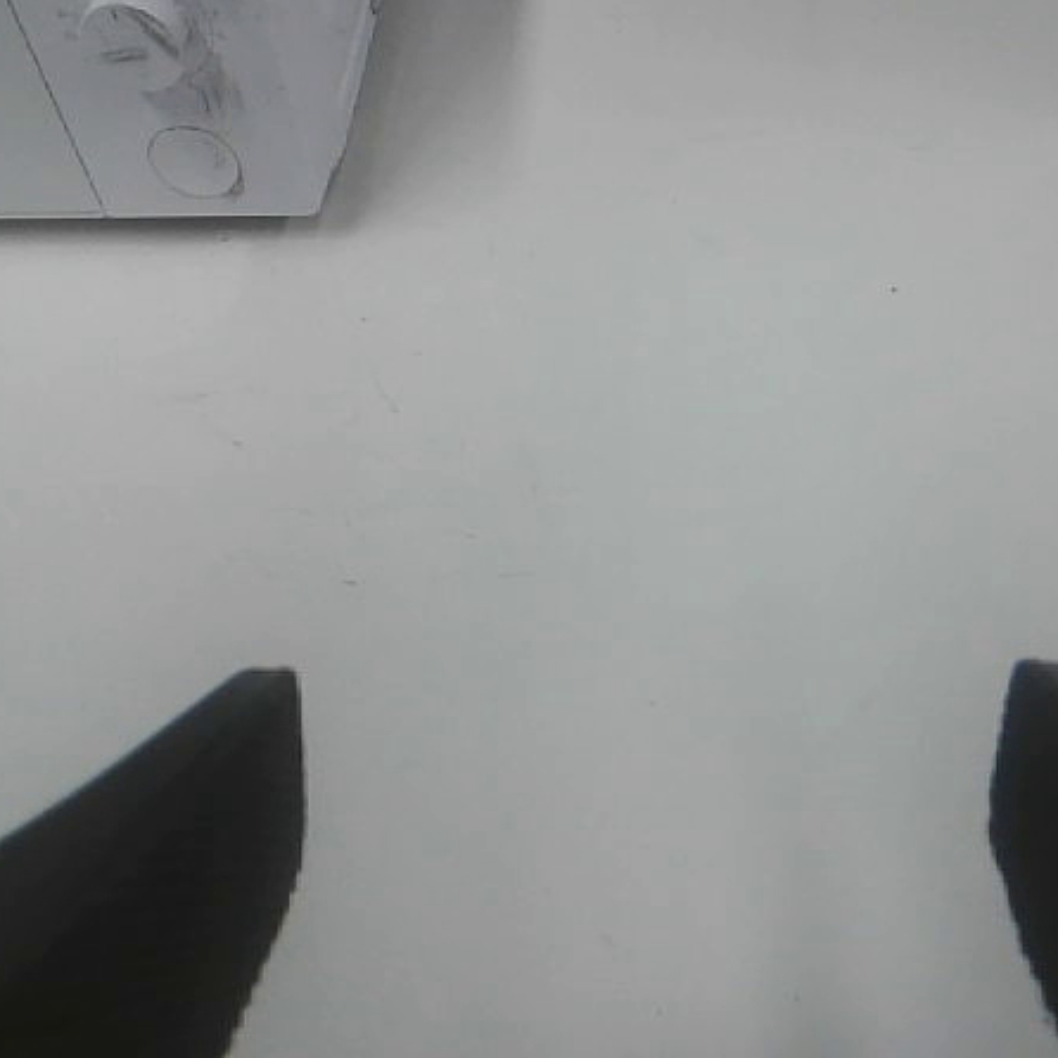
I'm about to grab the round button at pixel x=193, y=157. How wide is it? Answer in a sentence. The round button at pixel x=193, y=157 is roughly 3.6 centimetres across.
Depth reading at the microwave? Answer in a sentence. The depth of the microwave is 45.7 centimetres.
